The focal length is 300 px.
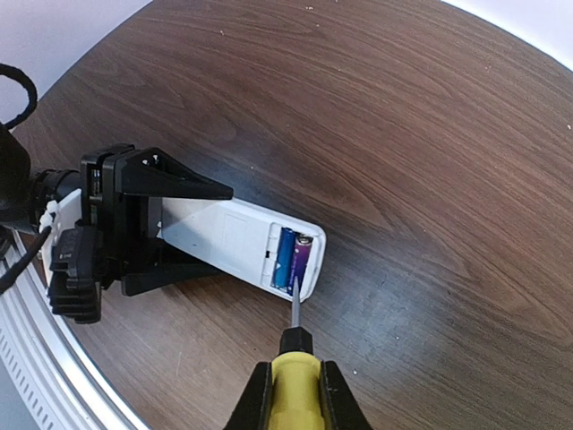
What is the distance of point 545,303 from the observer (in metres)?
0.203

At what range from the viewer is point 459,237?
0.783 ft

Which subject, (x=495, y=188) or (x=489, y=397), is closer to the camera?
(x=489, y=397)

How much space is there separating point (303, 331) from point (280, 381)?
3.3 centimetres

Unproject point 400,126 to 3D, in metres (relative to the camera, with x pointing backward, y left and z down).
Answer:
(-0.289, -0.112, -0.088)

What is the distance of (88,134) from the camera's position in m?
0.343

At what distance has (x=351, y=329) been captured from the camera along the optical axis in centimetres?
22.2

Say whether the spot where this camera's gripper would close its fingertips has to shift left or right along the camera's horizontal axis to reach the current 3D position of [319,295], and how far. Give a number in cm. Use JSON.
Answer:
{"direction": "right", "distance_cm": 2.1}

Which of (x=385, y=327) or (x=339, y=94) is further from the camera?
(x=339, y=94)

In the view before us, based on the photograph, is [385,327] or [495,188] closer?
[385,327]

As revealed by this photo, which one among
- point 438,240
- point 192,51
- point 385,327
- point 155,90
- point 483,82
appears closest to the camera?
point 385,327

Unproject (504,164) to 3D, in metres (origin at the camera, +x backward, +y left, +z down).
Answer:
(-0.261, -0.223, -0.051)

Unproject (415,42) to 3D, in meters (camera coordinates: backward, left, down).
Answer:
(-0.344, -0.170, -0.231)

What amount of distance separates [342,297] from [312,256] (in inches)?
2.51

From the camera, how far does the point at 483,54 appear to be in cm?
32.9

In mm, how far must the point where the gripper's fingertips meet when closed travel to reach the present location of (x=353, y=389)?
144

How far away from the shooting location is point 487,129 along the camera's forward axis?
279mm

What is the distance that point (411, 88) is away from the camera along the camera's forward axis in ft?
1.016

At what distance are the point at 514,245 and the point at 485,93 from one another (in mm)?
192

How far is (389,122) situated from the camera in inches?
11.54

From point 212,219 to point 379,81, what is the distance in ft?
0.805

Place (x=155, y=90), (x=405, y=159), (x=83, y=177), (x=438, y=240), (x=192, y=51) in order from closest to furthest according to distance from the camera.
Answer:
(x=83, y=177)
(x=438, y=240)
(x=405, y=159)
(x=155, y=90)
(x=192, y=51)

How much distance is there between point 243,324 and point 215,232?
8.1cm

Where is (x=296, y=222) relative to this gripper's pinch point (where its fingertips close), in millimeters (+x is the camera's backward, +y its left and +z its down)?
(-101, -2, -49)

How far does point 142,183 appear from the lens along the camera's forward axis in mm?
175

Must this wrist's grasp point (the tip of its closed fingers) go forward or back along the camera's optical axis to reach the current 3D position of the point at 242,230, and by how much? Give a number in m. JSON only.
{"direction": "forward", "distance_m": 0.110}

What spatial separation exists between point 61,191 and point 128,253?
0.070 meters
